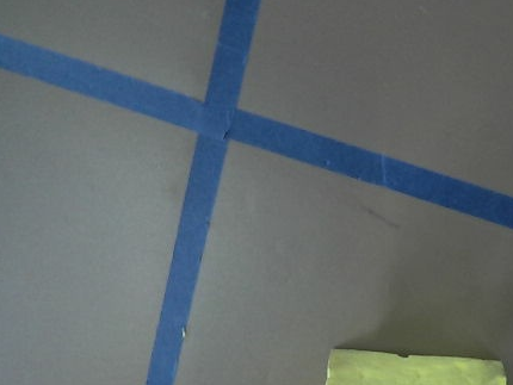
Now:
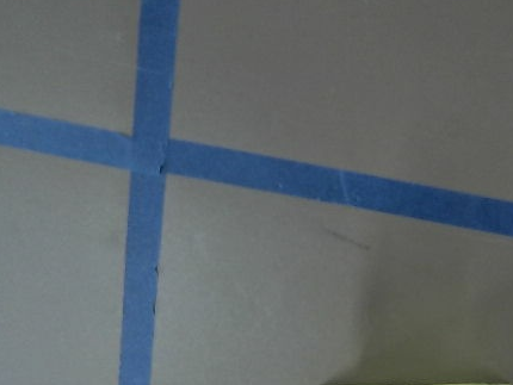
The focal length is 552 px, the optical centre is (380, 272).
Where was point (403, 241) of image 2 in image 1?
[429, 225]
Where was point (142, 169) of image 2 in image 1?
[208, 133]
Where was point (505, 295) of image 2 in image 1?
[510, 282]
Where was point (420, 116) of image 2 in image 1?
[459, 117]
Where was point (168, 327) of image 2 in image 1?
[211, 275]
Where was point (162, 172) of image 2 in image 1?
[226, 137]
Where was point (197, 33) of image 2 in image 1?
[274, 20]
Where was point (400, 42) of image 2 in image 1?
[450, 51]
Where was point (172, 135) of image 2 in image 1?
[239, 106]
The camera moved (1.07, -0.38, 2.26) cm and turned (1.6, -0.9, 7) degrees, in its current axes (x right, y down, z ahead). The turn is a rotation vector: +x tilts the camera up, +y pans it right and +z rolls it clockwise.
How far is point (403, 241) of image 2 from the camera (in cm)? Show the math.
Same point in image 1: (429, 225)
Lens distortion: small
With the camera's turn undone = (429, 225) rotated by (-1.6, 0.9, -7) degrees = (432, 234)
Disparity in x = 432 - 403 = 29 px
Pixels from centre = 432 - 380 = 52 px
Depth = (focal length * move right - pixels from centre * move ahead) / disparity = (552 * 1.07 - 52 * 2.26) / 29 = (590.64 - 117.52) / 29 = 473.12 / 29 = 16.3 cm
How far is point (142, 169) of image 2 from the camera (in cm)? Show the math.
Same point in image 1: (208, 133)
Lens distortion: small
With the camera's turn undone = (208, 133) rotated by (-1.6, 0.9, -7) degrees = (204, 171)
Disparity in x = 204 - 142 = 62 px
Pixels from centre = 204 - 380 = -176 px
Depth = (focal length * move right - pixels from centre * move ahead) / disparity = (552 * 1.07 - (-176) * 2.26) / 62 = (590.64 - (-397.76)) / 62 = 988.4 / 62 = 15.9 cm
